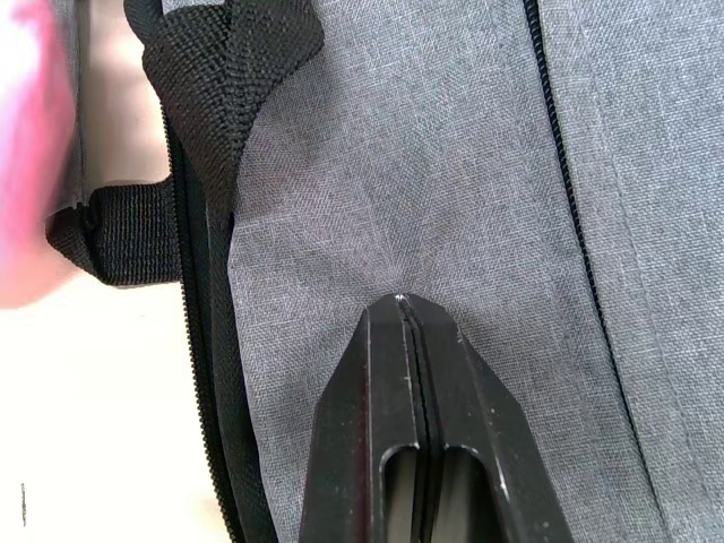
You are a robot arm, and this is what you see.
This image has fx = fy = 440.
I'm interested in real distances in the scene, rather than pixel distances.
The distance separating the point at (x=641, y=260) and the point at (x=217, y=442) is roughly 9.8cm.
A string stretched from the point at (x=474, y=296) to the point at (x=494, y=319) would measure 0.6cm.
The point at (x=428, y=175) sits 9.9cm from the camera.
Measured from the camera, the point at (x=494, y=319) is 9.5cm away.
